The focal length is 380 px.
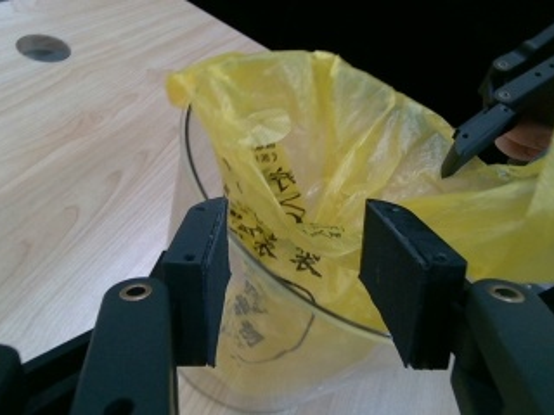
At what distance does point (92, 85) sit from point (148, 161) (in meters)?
0.112

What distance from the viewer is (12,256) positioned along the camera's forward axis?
0.239 metres

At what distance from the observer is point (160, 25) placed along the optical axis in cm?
48.2

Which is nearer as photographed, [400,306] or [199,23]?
[400,306]

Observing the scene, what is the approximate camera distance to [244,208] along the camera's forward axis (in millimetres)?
166

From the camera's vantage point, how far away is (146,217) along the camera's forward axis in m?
0.296

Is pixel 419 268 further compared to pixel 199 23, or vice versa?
pixel 199 23

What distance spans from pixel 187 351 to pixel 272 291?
2.30 inches

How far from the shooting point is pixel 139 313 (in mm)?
63

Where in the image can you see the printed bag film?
(303, 173)

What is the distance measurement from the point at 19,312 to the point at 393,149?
0.245 meters

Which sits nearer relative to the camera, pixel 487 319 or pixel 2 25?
pixel 487 319

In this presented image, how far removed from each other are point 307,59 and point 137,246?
17.8 centimetres

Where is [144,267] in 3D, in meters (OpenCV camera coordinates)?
(-0.096, 0.043, 0.268)

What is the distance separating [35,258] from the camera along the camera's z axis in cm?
24.4

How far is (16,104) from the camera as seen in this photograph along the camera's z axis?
12.54 inches

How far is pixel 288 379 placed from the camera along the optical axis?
0.185 m

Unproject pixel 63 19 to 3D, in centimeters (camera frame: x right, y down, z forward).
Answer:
(-24.4, -21.5, 41.7)
